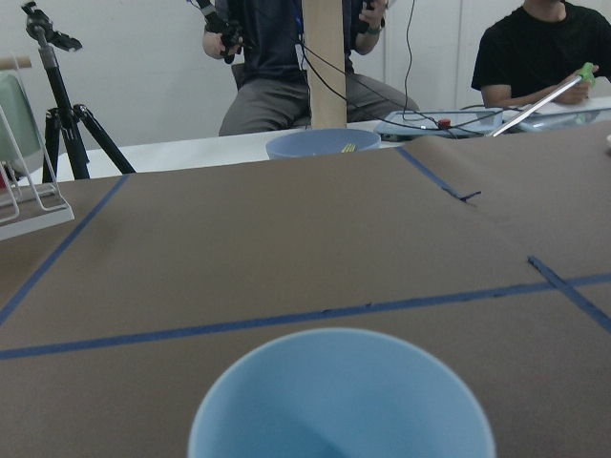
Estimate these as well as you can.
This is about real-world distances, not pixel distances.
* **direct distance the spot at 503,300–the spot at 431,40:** 244.9 cm
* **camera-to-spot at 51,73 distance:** 72.3 cm
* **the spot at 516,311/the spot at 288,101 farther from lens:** The spot at 288,101
